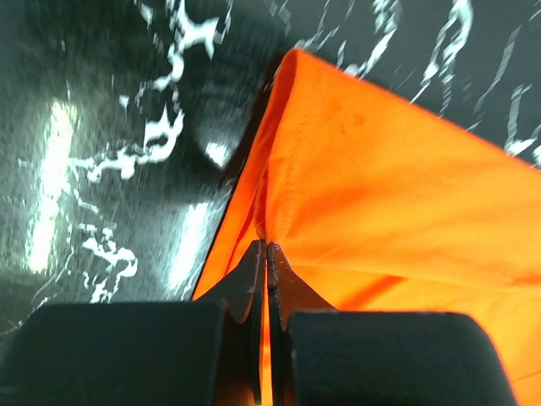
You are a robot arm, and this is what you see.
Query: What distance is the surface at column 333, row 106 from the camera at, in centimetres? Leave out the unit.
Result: 17.8
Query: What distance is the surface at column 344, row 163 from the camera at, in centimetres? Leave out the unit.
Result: 19.3
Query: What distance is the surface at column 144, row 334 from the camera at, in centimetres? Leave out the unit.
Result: 3.5
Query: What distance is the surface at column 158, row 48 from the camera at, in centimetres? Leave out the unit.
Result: 14.6
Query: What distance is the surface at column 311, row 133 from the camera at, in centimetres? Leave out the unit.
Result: 18.0
